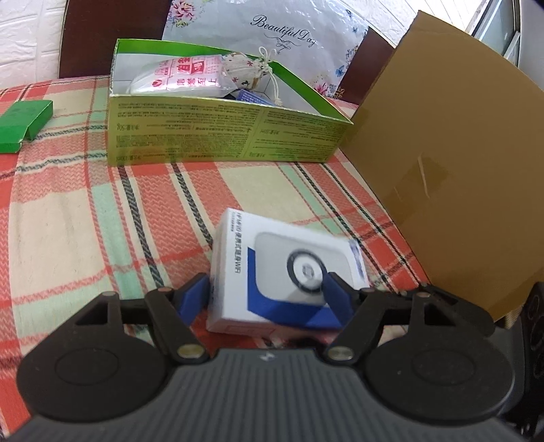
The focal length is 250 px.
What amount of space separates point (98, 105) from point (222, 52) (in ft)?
0.67

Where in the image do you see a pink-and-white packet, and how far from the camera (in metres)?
(177, 77), 0.211 metres

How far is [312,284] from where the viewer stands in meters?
0.15

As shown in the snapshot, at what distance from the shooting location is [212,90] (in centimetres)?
22.3

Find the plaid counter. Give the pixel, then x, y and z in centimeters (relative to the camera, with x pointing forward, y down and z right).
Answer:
(85, 211), at (15.1, -0.6, -13.0)

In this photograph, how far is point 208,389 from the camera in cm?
4.8

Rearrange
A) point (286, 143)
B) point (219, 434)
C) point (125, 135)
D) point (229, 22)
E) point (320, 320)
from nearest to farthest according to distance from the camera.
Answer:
point (219, 434) < point (320, 320) < point (125, 135) < point (286, 143) < point (229, 22)

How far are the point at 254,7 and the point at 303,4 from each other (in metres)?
0.11

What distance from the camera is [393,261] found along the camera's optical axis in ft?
0.84

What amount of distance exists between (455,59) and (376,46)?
17.85 inches

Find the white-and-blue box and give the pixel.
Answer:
(287, 272)

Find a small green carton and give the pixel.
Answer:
(22, 124)

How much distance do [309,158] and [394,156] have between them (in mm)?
119

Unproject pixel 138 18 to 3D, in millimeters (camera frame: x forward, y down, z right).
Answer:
(256, -305, -192)

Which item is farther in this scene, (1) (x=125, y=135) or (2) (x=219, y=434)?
(1) (x=125, y=135)

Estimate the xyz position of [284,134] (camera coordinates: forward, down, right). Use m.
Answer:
(0.255, -0.090, 0.020)

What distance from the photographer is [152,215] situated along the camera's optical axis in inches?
6.89

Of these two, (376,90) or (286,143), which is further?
(376,90)

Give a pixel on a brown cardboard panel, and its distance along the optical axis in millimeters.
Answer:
(442, 153), 243 millimeters

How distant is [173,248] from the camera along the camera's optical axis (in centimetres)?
16.6

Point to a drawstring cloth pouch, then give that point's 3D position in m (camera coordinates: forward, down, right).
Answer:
[243, 73], at (0.294, -0.192, -0.029)

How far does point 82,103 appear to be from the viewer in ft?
0.74

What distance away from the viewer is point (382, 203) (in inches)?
12.88
